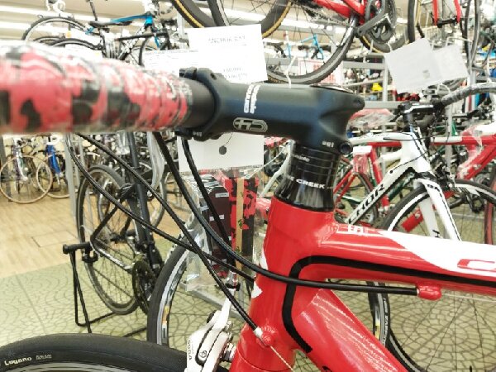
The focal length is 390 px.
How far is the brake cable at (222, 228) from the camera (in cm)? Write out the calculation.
Edge pixels: (153, 131), (399, 294)
Actual span ≈ 19.5 cm
Span in pixels = √((399 − 153)² + (294 − 131)²) = 295 px
Depth = focal length × actual span ÷ span in pixels = 390 × 19.5 ÷ 295 = 25.8 cm
